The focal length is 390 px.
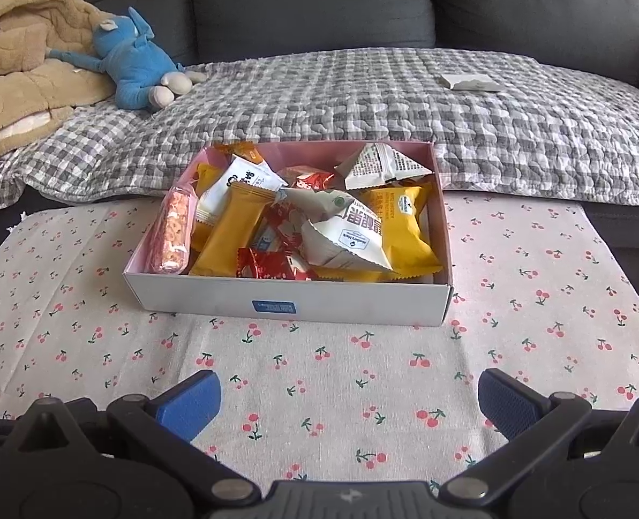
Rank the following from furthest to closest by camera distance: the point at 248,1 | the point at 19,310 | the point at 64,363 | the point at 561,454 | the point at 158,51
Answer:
the point at 248,1 → the point at 158,51 → the point at 19,310 → the point at 64,363 → the point at 561,454

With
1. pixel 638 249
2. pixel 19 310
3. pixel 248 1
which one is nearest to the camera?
pixel 19 310

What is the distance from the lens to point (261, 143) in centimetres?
42.1

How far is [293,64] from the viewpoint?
0.729 meters

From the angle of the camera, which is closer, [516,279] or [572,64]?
[516,279]

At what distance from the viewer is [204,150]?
1.404ft

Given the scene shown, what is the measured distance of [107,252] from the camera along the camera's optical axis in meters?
0.406

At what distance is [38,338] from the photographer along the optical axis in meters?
0.315

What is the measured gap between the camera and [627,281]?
297 millimetres

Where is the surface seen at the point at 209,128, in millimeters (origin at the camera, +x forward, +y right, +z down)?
(487, -145, -171)

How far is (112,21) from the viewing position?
2.225 feet

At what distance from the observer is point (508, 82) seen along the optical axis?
1.746ft

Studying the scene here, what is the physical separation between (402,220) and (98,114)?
648 millimetres

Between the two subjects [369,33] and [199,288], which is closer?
[199,288]

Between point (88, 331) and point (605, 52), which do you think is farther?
point (605, 52)

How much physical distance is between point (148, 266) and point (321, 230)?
0.160 meters

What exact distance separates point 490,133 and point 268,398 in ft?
1.200

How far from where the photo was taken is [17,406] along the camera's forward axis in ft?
0.836

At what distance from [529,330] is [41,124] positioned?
34.04 inches

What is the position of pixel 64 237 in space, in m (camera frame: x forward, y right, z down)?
(0.441, -0.332, -0.032)

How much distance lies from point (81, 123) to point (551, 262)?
73.9 cm

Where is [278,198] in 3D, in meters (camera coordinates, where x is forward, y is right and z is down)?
(0.341, -0.036, -0.053)

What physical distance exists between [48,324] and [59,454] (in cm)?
35.1
